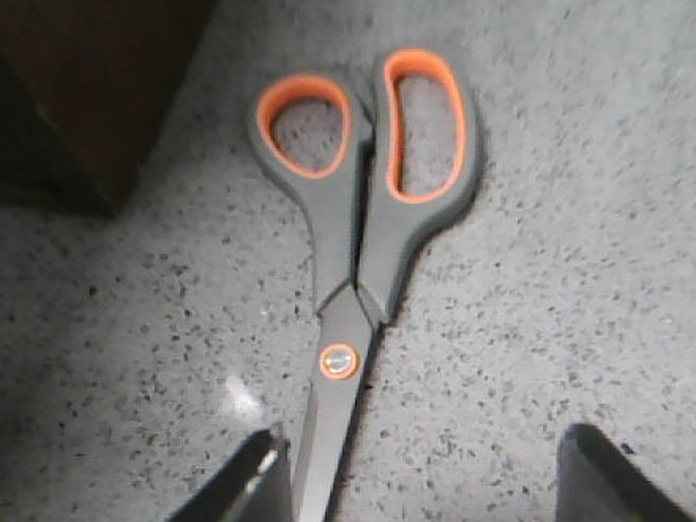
range to the scissors at (366, 208) from gripper tips (inches): 5
